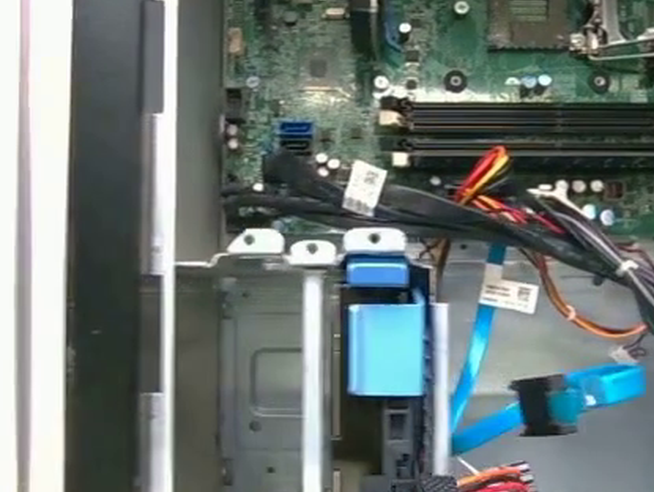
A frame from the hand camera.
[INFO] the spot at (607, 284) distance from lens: 32.6 centimetres
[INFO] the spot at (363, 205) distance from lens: 25.3 centimetres
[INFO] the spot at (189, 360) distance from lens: 27.9 centimetres
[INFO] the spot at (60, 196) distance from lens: 35.6 centimetres
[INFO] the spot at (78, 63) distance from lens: 17.3 centimetres
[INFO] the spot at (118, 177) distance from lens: 17.0 centimetres
